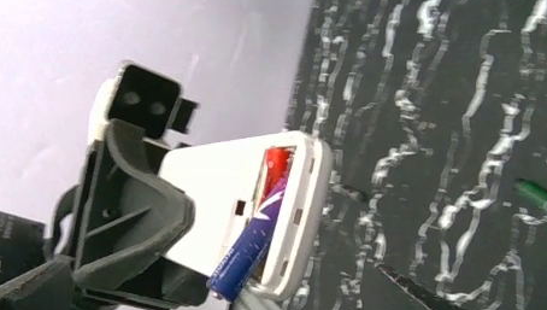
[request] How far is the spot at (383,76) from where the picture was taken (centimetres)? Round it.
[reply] 55 centimetres
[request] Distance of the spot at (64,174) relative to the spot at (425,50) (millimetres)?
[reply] 462 millimetres
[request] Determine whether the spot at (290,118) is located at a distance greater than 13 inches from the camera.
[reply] yes
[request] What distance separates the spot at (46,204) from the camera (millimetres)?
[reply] 666 millimetres
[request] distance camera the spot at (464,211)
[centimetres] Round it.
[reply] 42 centimetres
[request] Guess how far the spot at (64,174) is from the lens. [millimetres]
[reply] 670 millimetres
